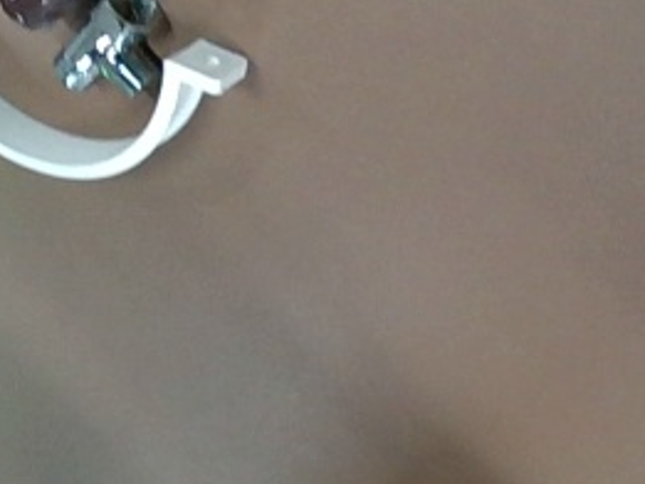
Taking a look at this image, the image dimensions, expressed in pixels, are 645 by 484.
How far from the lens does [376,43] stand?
0.38 meters

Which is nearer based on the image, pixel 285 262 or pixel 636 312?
pixel 636 312

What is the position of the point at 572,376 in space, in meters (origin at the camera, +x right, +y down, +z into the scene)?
(0.116, 0.063, 0.434)

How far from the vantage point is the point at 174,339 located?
1.765 ft

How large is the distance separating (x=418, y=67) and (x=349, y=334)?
156mm

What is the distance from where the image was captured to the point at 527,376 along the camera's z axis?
446mm

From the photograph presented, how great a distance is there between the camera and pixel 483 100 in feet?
1.22

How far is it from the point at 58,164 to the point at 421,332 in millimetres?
187

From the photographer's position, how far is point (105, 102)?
45.8 centimetres

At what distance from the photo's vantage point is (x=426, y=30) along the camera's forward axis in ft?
1.20

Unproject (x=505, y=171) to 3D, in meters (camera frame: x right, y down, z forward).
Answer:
(0.075, -0.029, 0.387)

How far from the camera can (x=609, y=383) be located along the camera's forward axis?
16.85 inches

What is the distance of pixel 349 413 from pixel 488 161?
184 mm

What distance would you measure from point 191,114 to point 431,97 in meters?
0.12

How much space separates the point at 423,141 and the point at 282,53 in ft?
0.23

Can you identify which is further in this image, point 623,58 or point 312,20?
point 312,20

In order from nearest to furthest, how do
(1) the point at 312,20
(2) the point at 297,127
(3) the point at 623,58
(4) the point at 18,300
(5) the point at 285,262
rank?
1. (3) the point at 623,58
2. (1) the point at 312,20
3. (2) the point at 297,127
4. (5) the point at 285,262
5. (4) the point at 18,300

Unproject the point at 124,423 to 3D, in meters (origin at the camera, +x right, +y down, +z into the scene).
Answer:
(-0.119, 0.112, 0.604)

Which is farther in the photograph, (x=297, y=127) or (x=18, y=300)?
(x=18, y=300)

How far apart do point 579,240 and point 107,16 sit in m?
0.22

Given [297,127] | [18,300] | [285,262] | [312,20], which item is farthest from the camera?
[18,300]

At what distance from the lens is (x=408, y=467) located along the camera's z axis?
519mm

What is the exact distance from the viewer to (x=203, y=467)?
59.7cm
